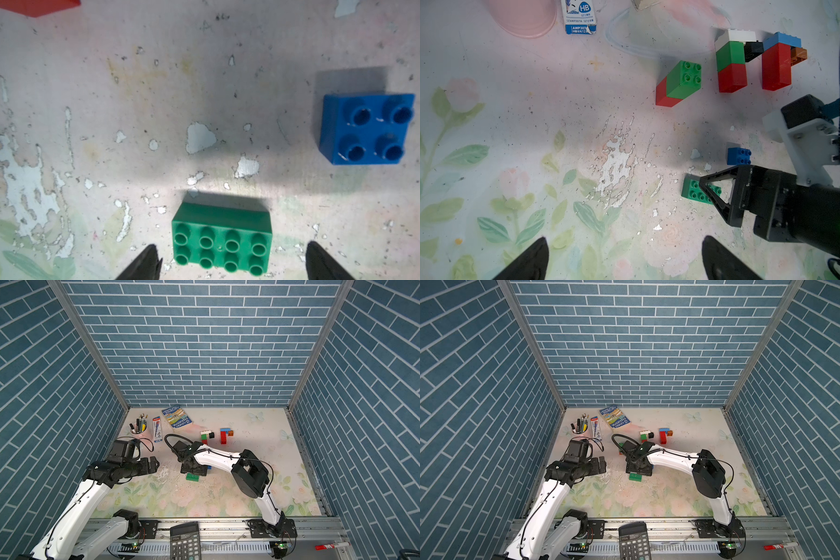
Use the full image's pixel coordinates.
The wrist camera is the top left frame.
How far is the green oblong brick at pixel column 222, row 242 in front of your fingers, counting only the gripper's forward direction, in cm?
1.8cm more.
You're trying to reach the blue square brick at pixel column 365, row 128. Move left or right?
I'd say right.
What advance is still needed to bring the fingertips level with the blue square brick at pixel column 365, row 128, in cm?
Looks like 2.1cm.
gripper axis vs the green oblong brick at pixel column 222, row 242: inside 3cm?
Yes.
